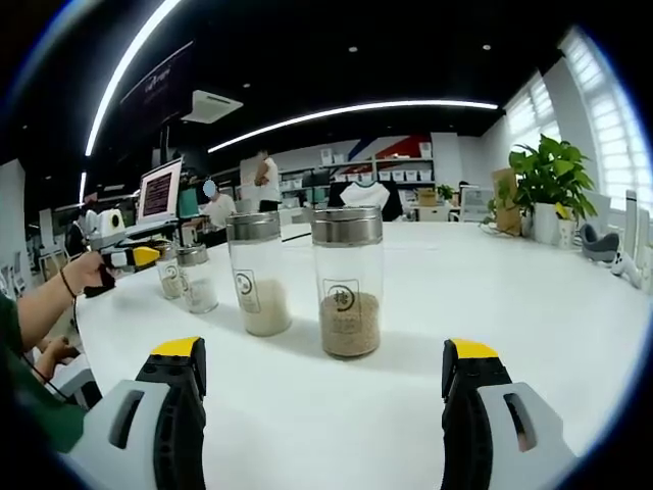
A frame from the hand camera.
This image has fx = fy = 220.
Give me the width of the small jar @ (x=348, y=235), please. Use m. 0.048 m
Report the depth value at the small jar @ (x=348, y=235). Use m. 0.137 m
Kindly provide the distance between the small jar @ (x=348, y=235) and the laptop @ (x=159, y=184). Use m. 0.905 m
